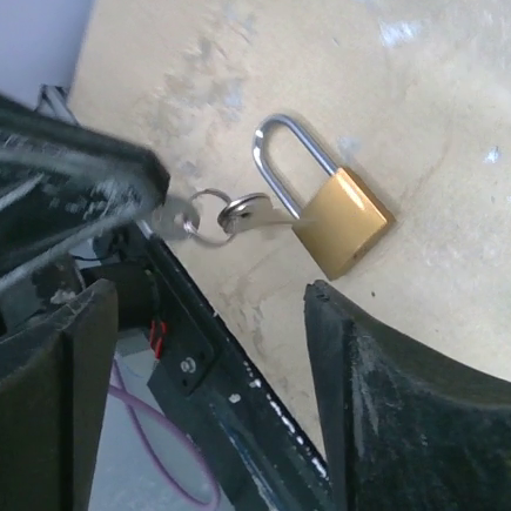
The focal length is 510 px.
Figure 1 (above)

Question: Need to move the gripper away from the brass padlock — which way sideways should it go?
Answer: Left

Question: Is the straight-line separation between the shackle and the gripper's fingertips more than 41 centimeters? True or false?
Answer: False

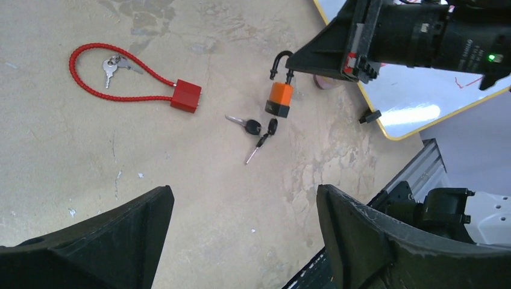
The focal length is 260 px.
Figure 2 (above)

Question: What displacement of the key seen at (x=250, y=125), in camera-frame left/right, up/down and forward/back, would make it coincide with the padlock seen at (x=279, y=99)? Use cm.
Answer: Right: 3.8 centimeters, up: 2.9 centimeters, back: 3.9 centimeters

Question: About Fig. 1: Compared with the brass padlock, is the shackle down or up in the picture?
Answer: Up

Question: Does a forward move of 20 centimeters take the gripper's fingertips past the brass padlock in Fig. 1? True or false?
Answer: True

